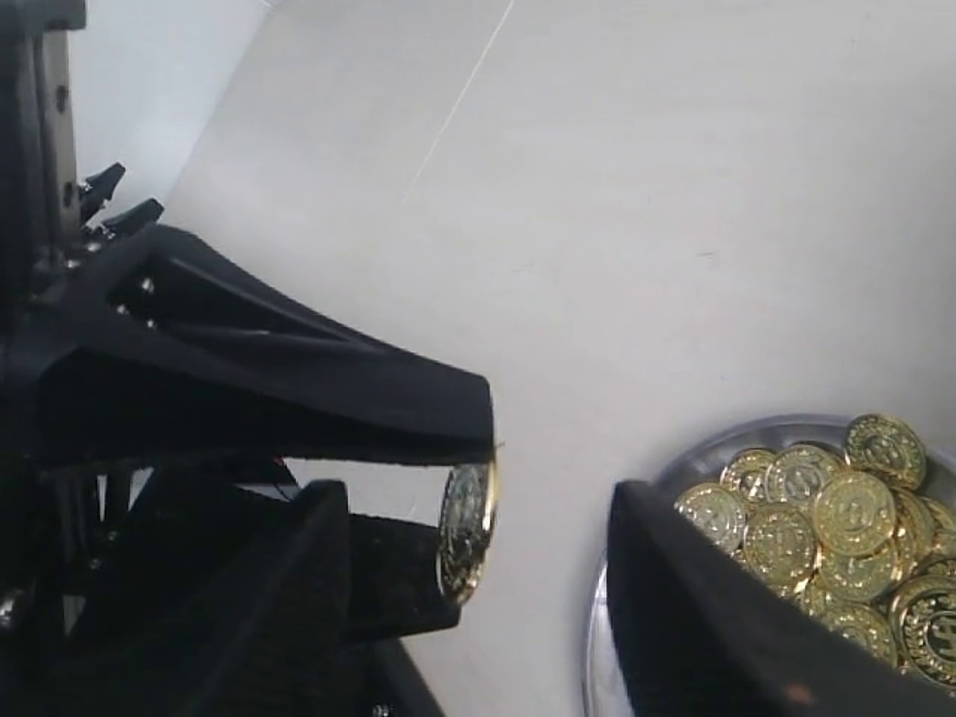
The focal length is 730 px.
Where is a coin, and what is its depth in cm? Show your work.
Location: (882, 444)
Edge pixels: (877, 471), (899, 422)
Apparent size = √((899 - 877)² + (471 - 422)²) = 54 px
True size ≈ 2.3 cm
Distance = focal length · true size / apparent size = 730 · 2.3 / 54 = 31.1 cm
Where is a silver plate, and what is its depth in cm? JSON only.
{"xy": [702, 463], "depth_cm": 37.6}
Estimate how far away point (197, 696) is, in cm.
6.2
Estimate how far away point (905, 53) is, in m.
0.403
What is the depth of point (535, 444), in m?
0.491
